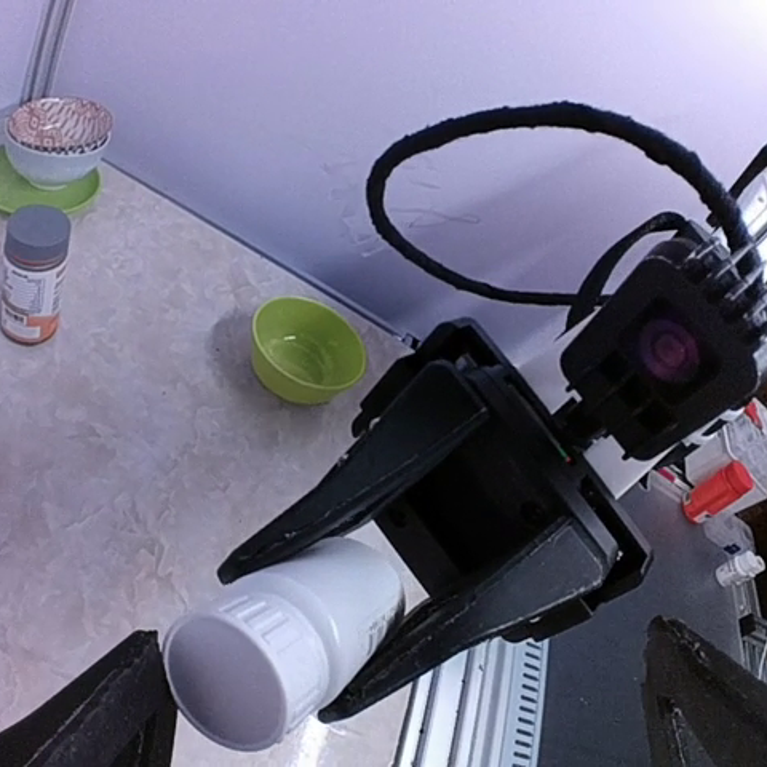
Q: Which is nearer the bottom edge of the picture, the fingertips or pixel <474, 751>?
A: pixel <474, 751>
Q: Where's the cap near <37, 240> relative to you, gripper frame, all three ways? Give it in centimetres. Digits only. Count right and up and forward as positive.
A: -25.7, 3.1, 28.6
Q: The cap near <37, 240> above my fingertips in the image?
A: yes
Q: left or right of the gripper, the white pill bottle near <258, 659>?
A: left
